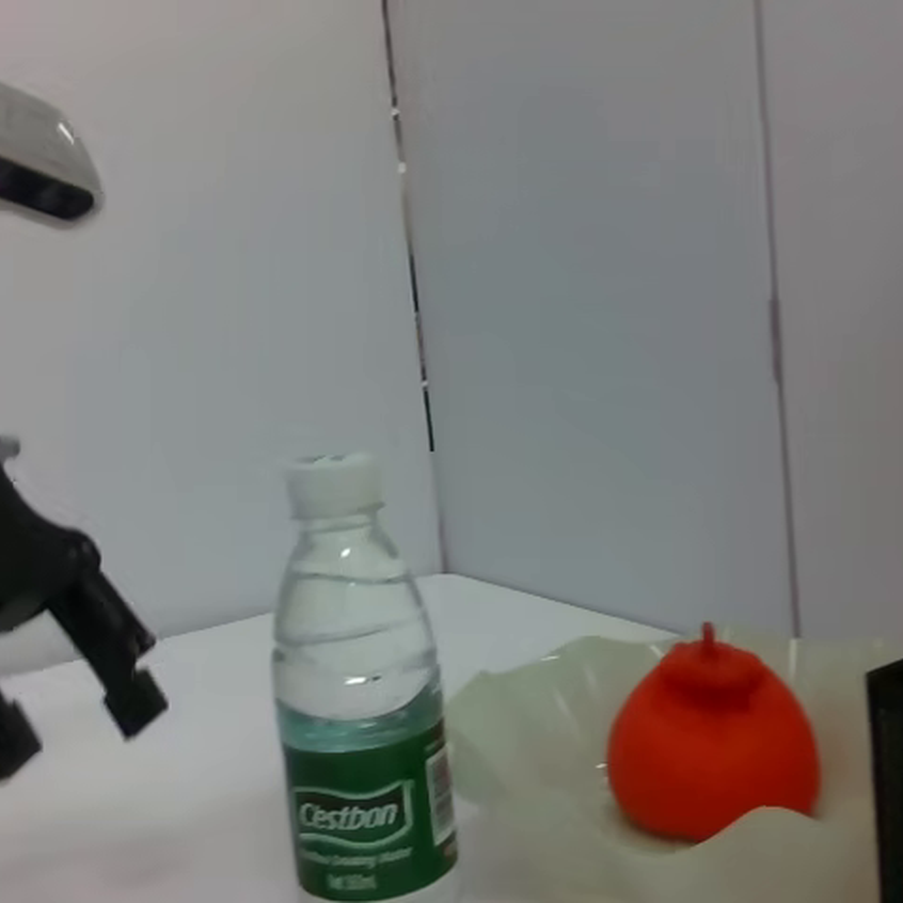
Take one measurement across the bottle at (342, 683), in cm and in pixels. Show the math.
True size ≈ 5.9 cm
Edge pixels: (274, 691), (439, 674)
Apparent size = sqrt((439 - 274)^2 + (691 - 674)^2) = 166 px
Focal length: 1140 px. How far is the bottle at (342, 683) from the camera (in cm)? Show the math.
Distance from the camera = focal length * true size / apparent size = 1140 * 5.9 / 166 = 40.5 cm
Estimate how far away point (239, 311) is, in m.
0.91
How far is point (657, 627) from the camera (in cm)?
77.5
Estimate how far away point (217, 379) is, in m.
0.90
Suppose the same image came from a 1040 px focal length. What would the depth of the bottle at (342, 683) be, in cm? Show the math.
Distance from the camera = focal length * true size / apparent size = 1040 * 5.9 / 166 = 37.0 cm
